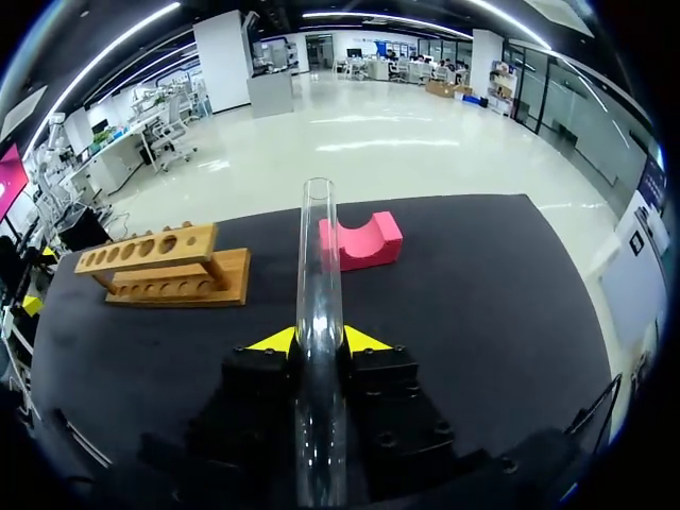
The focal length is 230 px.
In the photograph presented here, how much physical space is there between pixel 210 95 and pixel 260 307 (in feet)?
17.534

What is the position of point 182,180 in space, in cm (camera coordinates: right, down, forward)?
(-159.9, -75.2, 204.7)

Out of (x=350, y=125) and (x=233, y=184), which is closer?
(x=233, y=184)

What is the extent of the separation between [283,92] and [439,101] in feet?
10.914

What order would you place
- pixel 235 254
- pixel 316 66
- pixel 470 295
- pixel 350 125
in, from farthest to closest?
pixel 316 66 > pixel 350 125 > pixel 235 254 > pixel 470 295

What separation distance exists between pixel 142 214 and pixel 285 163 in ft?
5.217

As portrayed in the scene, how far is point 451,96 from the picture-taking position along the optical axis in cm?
394.2

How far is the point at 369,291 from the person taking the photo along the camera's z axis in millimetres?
218

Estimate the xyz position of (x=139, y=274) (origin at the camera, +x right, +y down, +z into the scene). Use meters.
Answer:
(-0.250, 0.036, 0.223)

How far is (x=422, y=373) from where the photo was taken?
0.525 feet

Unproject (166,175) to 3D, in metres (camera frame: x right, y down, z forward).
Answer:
(-2.006, -0.902, 2.193)

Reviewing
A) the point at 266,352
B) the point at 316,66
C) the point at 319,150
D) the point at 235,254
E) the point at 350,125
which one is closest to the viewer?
the point at 266,352

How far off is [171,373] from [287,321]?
13.9cm

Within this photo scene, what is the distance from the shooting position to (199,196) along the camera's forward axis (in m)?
1.791

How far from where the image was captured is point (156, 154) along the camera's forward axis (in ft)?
8.380

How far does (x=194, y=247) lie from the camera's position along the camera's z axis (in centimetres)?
15.7

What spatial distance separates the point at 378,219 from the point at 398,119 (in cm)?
328.4

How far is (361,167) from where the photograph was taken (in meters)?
1.904

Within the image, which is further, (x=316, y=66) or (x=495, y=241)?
(x=316, y=66)

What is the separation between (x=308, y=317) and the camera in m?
0.113

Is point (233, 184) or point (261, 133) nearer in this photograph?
point (233, 184)

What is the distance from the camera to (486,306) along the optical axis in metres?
0.193

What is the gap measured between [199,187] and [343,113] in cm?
232.8
